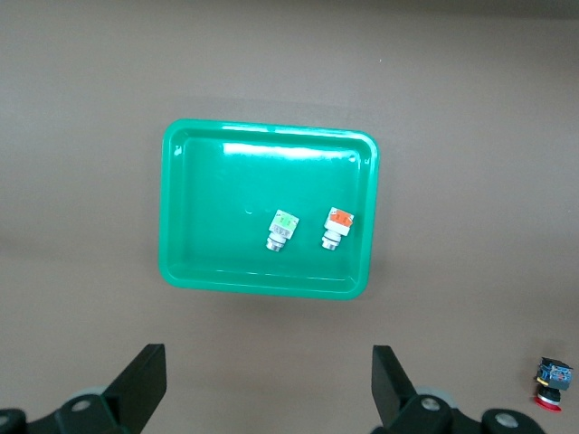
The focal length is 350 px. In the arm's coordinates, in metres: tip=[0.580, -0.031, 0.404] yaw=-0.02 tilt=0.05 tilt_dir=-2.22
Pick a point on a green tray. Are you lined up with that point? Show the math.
Green tray: at (230, 172)
Spot straight below the gripper: (292, 230)
Gap right in the image ≈ -0.100 m
Gap up in the image ≈ 0.092 m
Image right, in the arm's axes = (cos(yaw), sin(yaw)) = (cos(-0.02), sin(-0.02)) = (1.000, -0.020)
Image up, in the arm's axes = (-sin(yaw), cos(yaw)) = (0.020, 1.000)
Move = gap right × image right + gap up × image up = -0.100 × (1.000, -0.020) + 0.092 × (0.020, 1.000) = (-0.098, 0.094) m
Target = tip + move = (0.580, -0.031) + (-0.098, 0.094) = (0.482, 0.063) m
Length of the move = √((-0.098)² + 0.094²) = 0.136 m
Lined up (within 0.02 m)? 0.136 ≥ 0.02, so no
